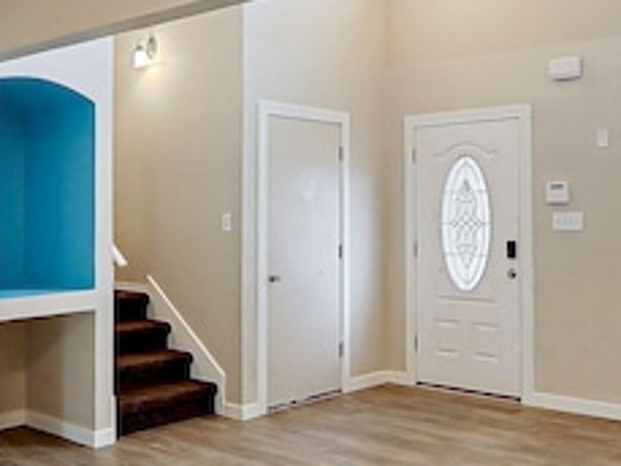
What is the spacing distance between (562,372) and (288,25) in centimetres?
307

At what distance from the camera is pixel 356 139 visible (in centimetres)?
643

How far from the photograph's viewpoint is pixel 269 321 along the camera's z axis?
18.8 ft

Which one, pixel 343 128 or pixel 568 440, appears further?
pixel 343 128

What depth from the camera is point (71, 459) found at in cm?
474

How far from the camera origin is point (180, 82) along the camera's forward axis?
5.93 meters

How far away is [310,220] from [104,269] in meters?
1.64

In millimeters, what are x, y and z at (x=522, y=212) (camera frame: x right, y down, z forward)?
(1494, -152, 5837)

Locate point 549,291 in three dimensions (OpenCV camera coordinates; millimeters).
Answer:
(1646, 393, 5718)

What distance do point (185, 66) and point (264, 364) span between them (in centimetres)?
217

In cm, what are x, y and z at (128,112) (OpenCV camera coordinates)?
(-139, -93, 633)

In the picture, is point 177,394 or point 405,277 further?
point 405,277

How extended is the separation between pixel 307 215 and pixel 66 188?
1.73m

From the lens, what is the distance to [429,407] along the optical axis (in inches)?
230

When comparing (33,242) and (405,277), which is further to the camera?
(405,277)

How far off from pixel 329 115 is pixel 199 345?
193 centimetres

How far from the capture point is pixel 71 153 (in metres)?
5.11

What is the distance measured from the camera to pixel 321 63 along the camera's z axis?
240 inches

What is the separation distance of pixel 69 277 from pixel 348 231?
2.17 metres

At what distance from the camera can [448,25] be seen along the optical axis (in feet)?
20.5

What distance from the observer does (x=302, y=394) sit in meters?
6.00
